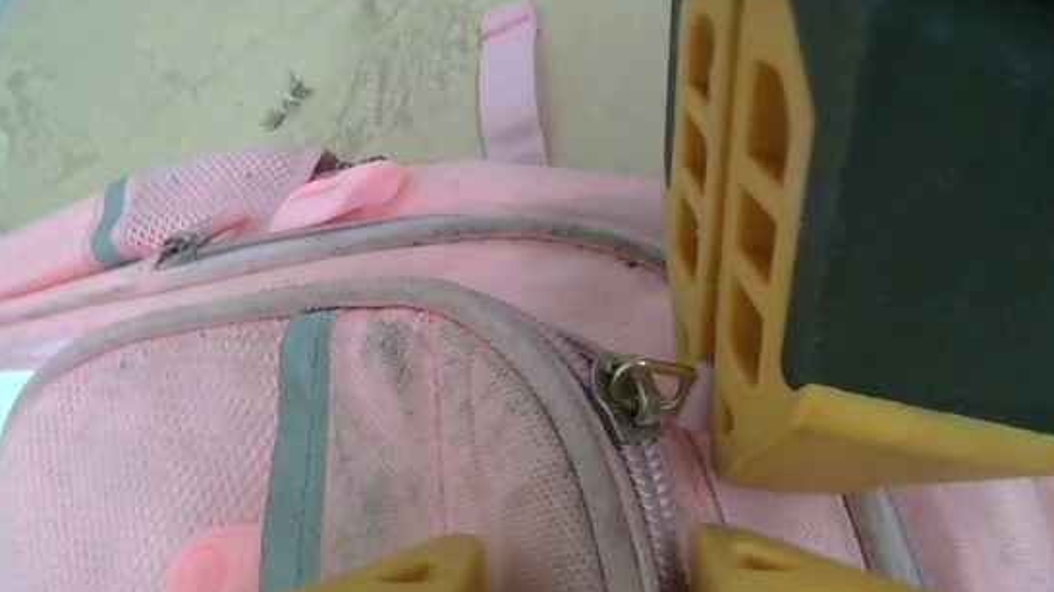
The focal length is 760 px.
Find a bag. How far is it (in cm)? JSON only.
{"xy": [315, 363], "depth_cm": 11.2}
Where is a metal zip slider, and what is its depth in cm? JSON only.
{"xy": [628, 392], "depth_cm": 9.5}
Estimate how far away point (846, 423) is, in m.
0.07
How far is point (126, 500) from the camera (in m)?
0.12
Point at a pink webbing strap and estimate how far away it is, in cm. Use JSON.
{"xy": [512, 132], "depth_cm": 31.1}
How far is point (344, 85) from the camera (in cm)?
35.6
